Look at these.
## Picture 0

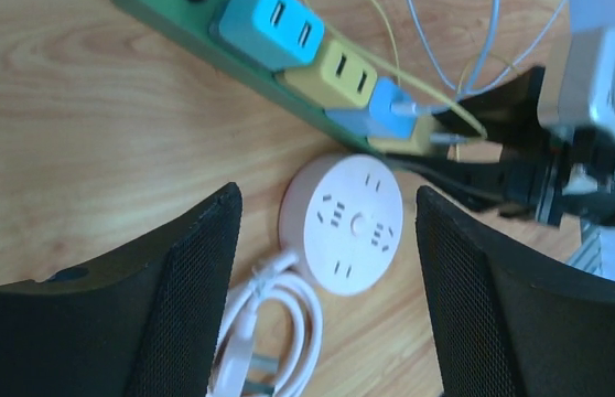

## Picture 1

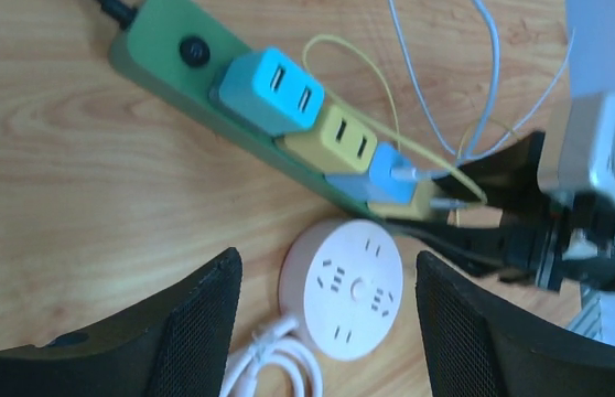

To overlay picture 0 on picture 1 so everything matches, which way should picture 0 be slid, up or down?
down
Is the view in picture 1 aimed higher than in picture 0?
yes
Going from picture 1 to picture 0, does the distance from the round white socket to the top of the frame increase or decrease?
decrease
